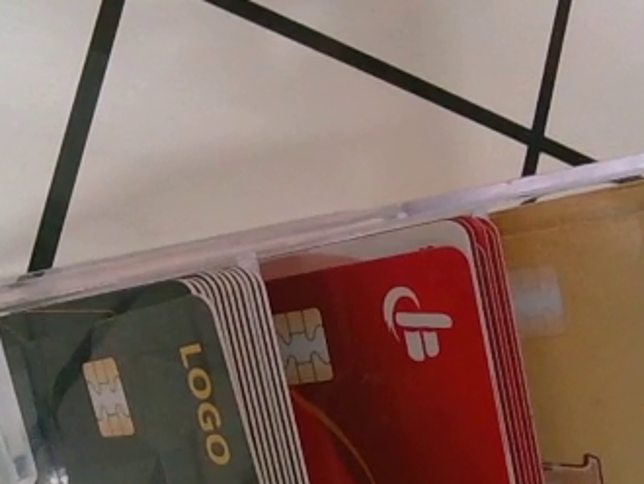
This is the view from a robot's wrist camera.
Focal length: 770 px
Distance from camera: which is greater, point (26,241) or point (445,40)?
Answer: Point (445,40)
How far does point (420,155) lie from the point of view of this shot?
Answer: 17.4 centimeters
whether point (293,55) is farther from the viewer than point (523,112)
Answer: No
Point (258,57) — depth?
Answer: 15.9 centimeters
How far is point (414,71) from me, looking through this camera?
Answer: 17.5 centimeters
